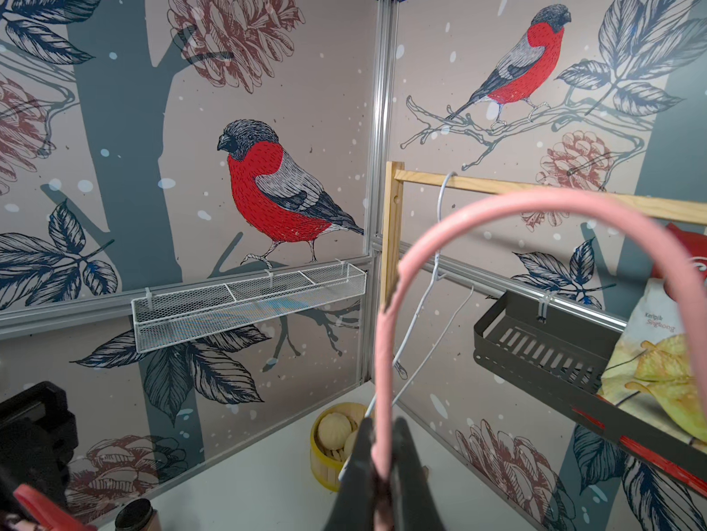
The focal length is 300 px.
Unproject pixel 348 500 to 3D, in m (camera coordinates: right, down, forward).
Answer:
(-0.001, 0.048, 0.065)

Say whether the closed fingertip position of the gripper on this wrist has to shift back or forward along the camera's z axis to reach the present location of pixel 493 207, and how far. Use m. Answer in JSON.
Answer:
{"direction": "back", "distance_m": 0.037}

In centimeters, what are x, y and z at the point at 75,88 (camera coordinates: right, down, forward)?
(-39.3, -23.5, 45.8)

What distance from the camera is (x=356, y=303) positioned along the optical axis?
0.90 metres

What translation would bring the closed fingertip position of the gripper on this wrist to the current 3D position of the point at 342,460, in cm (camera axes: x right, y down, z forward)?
(-3.1, 33.9, 54.9)

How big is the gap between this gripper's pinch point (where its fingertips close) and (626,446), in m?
0.42

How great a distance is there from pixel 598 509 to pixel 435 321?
43.7cm

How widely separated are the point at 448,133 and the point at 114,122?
0.59 meters

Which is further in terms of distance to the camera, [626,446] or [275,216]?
[275,216]

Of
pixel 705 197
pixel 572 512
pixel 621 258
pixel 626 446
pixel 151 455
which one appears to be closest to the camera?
pixel 626 446

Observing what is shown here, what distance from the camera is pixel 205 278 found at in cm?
63.1

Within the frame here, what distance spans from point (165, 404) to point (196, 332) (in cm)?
22.3

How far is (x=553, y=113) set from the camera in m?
0.47

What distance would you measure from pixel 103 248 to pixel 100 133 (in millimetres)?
166

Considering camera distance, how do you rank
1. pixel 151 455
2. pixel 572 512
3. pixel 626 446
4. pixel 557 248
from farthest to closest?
pixel 151 455, pixel 572 512, pixel 557 248, pixel 626 446

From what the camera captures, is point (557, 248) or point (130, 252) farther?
point (130, 252)

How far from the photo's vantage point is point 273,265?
70.8 cm

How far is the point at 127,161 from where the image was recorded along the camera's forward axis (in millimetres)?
513

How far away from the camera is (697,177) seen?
0.35 meters

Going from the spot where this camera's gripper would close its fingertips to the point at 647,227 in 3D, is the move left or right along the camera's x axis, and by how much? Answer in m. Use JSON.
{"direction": "right", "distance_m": 0.049}

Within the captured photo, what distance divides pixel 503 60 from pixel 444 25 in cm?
16.0

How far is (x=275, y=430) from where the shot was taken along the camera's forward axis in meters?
0.80

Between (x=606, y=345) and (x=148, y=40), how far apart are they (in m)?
0.82

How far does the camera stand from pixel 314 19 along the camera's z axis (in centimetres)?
61.5

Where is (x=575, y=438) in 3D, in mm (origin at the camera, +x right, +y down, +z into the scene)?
(419, 304, 526)

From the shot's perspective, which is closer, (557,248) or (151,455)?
(557,248)

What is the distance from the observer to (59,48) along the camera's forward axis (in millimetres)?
440
